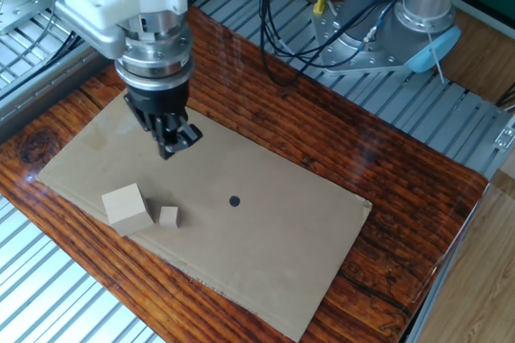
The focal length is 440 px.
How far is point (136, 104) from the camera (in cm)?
53.4
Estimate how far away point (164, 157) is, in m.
0.646
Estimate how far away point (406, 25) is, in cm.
83.5
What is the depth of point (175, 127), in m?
0.566
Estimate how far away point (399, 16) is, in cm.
84.3
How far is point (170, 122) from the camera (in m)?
0.564
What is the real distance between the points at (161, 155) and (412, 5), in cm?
52.4
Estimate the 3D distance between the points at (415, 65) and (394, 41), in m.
0.065
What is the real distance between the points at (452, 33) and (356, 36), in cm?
21.6
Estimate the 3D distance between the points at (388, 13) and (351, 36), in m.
0.121
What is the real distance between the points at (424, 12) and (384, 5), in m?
0.118
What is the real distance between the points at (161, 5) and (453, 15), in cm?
61.8
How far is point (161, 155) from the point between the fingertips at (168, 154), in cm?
1.3
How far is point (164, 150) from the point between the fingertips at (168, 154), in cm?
2.9
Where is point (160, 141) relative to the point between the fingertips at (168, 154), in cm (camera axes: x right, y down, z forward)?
0.0, -1.7, -4.3
